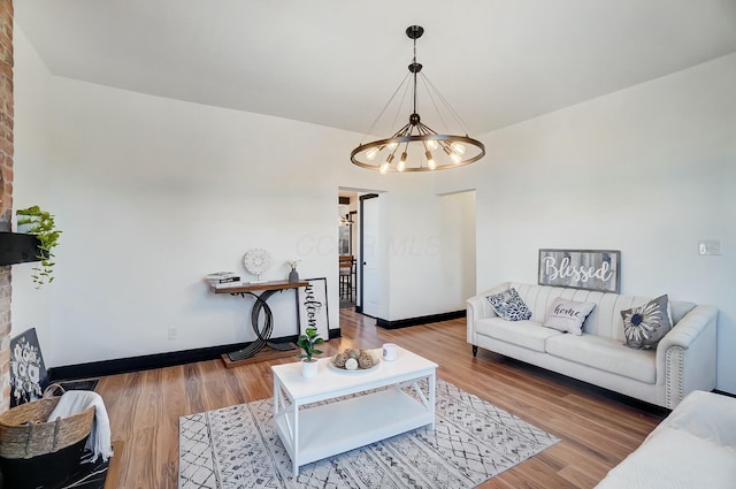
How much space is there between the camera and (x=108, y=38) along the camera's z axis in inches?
105

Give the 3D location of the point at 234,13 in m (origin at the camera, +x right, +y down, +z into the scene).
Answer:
(-0.92, -1.59, 2.36)

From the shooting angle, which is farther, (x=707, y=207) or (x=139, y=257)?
(x=139, y=257)

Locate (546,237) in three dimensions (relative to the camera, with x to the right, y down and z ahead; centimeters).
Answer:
(219, -8, 421)

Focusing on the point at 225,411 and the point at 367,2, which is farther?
the point at 225,411

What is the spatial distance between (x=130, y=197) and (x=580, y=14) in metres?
4.27

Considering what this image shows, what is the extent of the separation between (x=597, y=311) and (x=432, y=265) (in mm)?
2643

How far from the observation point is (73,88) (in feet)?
11.0

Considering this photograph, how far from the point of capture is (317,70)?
3150 mm

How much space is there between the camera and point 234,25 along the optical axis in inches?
98.4

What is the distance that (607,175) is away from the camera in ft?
11.9

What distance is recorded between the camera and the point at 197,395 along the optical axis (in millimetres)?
3064

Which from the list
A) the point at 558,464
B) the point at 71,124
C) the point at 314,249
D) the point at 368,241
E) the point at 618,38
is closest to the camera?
the point at 558,464

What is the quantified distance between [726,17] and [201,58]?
13.0 feet

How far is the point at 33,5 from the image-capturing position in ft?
7.54

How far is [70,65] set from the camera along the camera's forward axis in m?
3.08

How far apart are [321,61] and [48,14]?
6.29 feet

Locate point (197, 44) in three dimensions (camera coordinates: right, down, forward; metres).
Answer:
(-1.36, -1.59, 2.73)

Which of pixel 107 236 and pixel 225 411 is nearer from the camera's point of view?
pixel 225 411

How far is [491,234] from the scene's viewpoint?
16.0 feet

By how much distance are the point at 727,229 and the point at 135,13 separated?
193 inches

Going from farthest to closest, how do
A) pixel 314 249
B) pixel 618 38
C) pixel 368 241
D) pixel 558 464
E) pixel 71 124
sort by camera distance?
pixel 368 241 > pixel 314 249 > pixel 71 124 > pixel 618 38 > pixel 558 464

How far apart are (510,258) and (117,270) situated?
4632 mm
